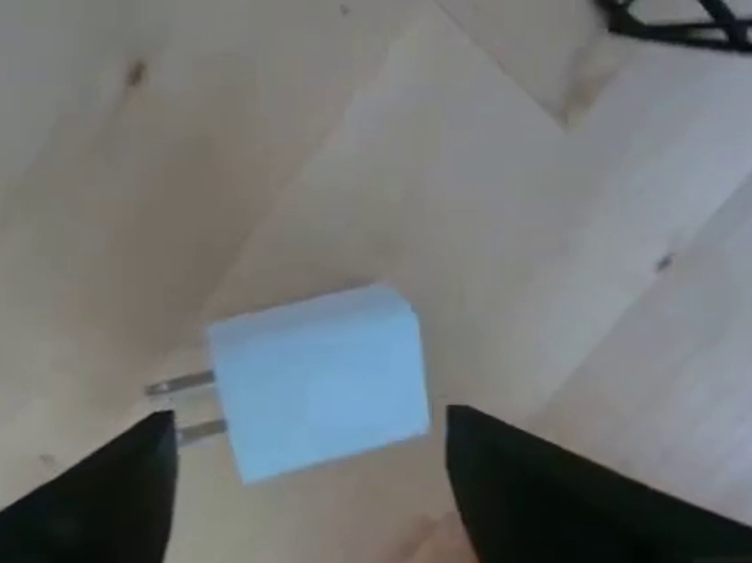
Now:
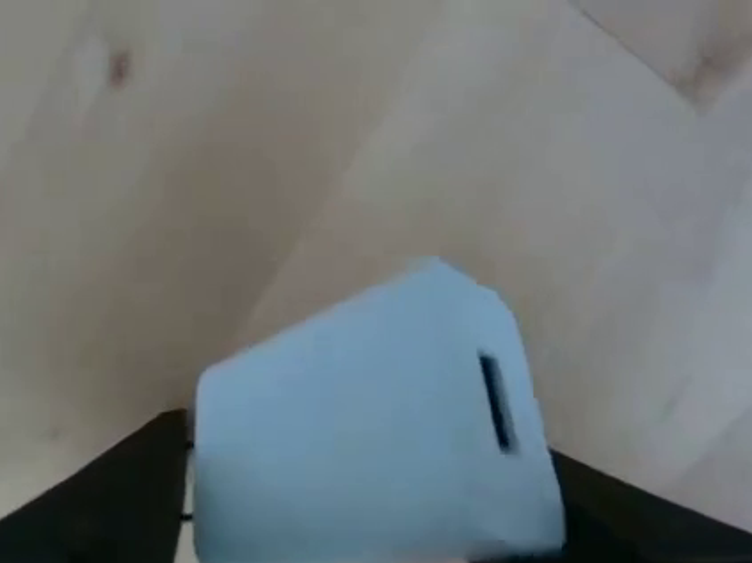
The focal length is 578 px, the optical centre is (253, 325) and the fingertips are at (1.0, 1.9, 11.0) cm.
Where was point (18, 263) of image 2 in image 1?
[43, 230]
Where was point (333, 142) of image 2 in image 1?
[296, 145]
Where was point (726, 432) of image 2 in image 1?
[570, 378]
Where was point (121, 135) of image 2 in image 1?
[134, 129]
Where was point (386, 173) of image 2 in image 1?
[333, 170]
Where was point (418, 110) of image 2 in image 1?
[362, 122]
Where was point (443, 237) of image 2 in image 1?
[370, 221]
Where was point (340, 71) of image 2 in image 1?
[306, 89]
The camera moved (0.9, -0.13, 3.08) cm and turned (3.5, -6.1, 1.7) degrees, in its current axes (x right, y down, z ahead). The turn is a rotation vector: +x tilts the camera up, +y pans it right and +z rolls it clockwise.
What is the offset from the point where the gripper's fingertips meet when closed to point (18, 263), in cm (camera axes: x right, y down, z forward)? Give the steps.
Same point in image 1: (43, 230)
Lens distortion: small
Without the rotation = (43, 230) rotated by (-3.5, 6.1, -1.7) degrees = (110, 274)
Shift in x = 110 - 18 = 92 px
Pixels from centre = 110 - 253 = -143 px
Depth = (focal length * move right - pixels from centre * move ahead) / shift = (578 * 0.9 - (-143) * 3.08) / 92 = (520.2 - (-440.44)) / 92 = 960.64 / 92 = 10.4 cm
Right of the camera = (x - centre x) * depth / focal length = (18 - 253) * 10.4 / 578 = -4.2 cm
Down from the camera = (y - centre y) * depth / focal length = (263 - 325) * 10.4 / 578 = -1.1 cm
Offset = (right, down, depth) - fingertips = (-4.2, -1.1, 10.4) - (1.0, 1.9, 11.0) = (-5.2, -3.0, -0.6) cm
Between the fingers? no
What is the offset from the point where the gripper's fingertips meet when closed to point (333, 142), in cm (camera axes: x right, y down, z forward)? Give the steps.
Same point in image 1: (296, 145)
Lens distortion: small
Without the rotation = (296, 145) rotated by (-3.5, 6.1, -1.7) degrees = (352, 179)
Shift in y = 179 - 142 = 37 px
Pixels from centre = 179 - 325 = -146 px
Depth = (focal length * move down - pixels from centre * move ahead) / shift = (578 * (-0.13) - (-146) * 3.08) / 37 = (-75.14 - (-449.68)) / 37 = 374.54 / 37 = 10.1 cm
Right of the camera = (x - centre x) * depth / focal length = (333 - 253) * 10.1 / 578 = 1.4 cm
Down from the camera = (y - centre y) * depth / focal length = (142 - 325) * 10.1 / 578 = -3.2 cm
Offset = (right, down, depth) - fingertips = (1.4, -3.2, 10.1) - (1.0, 1.9, 11.0) = (0.4, -5.1, -0.9) cm
Between the fingers? no
